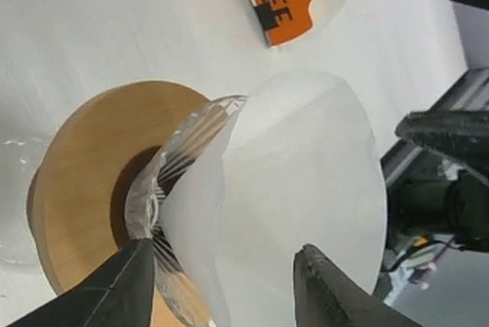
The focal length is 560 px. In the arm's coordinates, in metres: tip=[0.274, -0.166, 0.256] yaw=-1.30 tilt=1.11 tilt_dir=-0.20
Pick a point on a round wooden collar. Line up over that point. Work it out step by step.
Round wooden collar: at (89, 193)
Going straight down, the gripper lands at: (55, 245)
Gap right in the image ≈ 0.014 m
Gap up in the image ≈ 0.020 m
Image right, in the arm's axes = (cos(yaw), sin(yaw)) = (cos(-1.30), sin(-1.30)) = (0.267, -0.964)
Image up, in the arm's axes = (-sin(yaw), cos(yaw)) = (0.964, 0.267)
Move = gap right · image right + gap up · image up = 0.014 · (0.267, -0.964) + 0.020 · (0.964, 0.267) = (0.023, -0.008) m
Target = tip + move = (0.274, -0.166) + (0.023, -0.008) = (0.297, -0.174) m
Distance to move = √(0.023² + (-0.008)²) = 0.024 m
Lined up before the move (within 0.02 m)? 0.024 ≥ 0.02, so no
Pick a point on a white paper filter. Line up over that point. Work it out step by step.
White paper filter: at (295, 202)
Going straight down, the gripper lands at: (55, 245)
Gap right in the image ≈ 0.047 m
Gap up in the image ≈ 0.016 m
Image right, in the arm's axes = (cos(yaw), sin(yaw)) = (cos(-1.30), sin(-1.30)) = (0.267, -0.964)
Image up, in the arm's axes = (-sin(yaw), cos(yaw)) = (0.964, 0.267)
Move = gap right · image right + gap up · image up = 0.047 · (0.267, -0.964) + 0.016 · (0.964, 0.267) = (0.028, -0.041) m
Target = tip + move = (0.274, -0.166) + (0.028, -0.041) = (0.302, -0.207) m
Distance to move = √(0.028² + (-0.041)²) = 0.050 m
Lined up before the move (within 0.02 m)? 0.050 ≥ 0.02, so no
